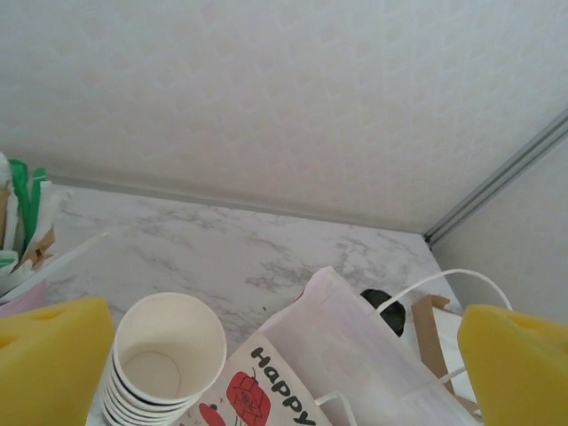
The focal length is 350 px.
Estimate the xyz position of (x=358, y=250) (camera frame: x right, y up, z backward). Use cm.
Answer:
(17.4, -9.0, -79.6)

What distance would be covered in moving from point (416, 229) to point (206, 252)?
63.7cm

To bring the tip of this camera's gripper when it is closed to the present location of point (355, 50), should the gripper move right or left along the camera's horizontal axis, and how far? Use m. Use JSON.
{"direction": "right", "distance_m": 0.108}

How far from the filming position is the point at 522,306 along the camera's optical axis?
784 mm

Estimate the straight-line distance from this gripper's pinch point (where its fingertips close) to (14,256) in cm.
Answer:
25.8

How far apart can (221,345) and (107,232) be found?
0.352 m

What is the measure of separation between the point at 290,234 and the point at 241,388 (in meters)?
0.457

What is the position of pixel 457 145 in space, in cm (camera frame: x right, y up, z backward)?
(37.4, 14.2, -74.0)

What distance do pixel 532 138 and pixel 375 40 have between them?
507 millimetres

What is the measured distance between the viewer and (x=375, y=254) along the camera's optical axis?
818 millimetres

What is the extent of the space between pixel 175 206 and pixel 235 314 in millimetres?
233

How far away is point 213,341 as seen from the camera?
1.001 ft

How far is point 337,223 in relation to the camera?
2.729 feet

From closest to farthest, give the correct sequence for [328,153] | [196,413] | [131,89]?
[196,413] → [131,89] → [328,153]

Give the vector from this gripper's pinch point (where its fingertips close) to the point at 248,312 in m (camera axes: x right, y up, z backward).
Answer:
(-0.056, -0.136, -0.473)

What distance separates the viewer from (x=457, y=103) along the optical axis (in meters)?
0.646

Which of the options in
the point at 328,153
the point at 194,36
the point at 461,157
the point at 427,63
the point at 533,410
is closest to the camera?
the point at 533,410

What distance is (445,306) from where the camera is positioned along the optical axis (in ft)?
2.628

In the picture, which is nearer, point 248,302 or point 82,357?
point 82,357

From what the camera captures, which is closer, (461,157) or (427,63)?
(427,63)

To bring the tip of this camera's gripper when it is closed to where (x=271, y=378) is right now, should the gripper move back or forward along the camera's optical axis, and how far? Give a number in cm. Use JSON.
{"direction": "forward", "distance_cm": 16.7}

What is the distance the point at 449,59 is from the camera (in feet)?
1.850

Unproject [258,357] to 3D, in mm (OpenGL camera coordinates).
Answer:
(-18, -111, -264)

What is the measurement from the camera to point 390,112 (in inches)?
24.73

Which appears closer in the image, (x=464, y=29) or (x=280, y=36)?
(x=280, y=36)

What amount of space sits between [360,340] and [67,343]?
1.003 feet

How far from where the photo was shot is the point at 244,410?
0.297 meters
